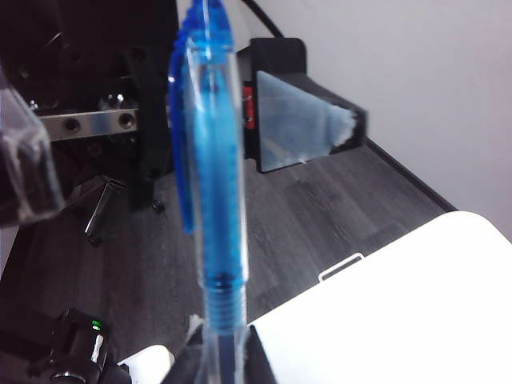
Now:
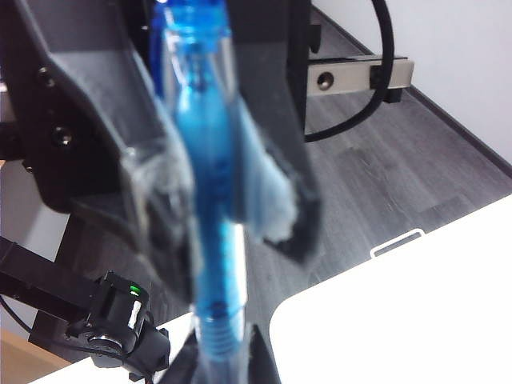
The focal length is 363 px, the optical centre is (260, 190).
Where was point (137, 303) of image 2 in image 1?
[99, 337]
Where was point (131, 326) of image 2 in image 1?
[94, 360]
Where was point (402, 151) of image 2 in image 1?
[344, 183]
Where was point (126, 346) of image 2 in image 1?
[90, 381]
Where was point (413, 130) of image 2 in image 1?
[353, 164]
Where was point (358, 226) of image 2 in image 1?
[307, 254]
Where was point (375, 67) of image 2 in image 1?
moved
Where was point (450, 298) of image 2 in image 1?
[387, 313]
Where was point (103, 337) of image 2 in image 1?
[66, 373]
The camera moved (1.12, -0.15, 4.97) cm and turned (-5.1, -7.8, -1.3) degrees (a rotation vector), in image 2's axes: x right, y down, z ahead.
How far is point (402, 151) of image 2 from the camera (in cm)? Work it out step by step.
Match in image 1: (344, 183)
Lens distortion: small
With the camera's turn undone = (344, 183) rotated by (5.1, 7.8, 1.3) degrees = (399, 152)
Disparity in x = 399 − 402 = -3 px, too small to triangulate
Depth by eye ≈ 164.8 cm
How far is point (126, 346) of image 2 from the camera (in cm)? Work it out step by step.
Match in image 1: (90, 381)
Lens distortion: small
With the camera's turn undone = (90, 381) rotated by (5.1, 7.8, 1.3) degrees = (149, 330)
Disparity in x = 149 − 126 = 23 px
Pixels from centre = 149 − 260 = -111 px
Depth = (focal length × move right − pixels from centre × move ahead) / disparity = (363 × 1.12 − (-111) × 4.97) / 23 = (406.56 − (-551.67)) / 23 = 958.23 / 23 = 41.7 cm
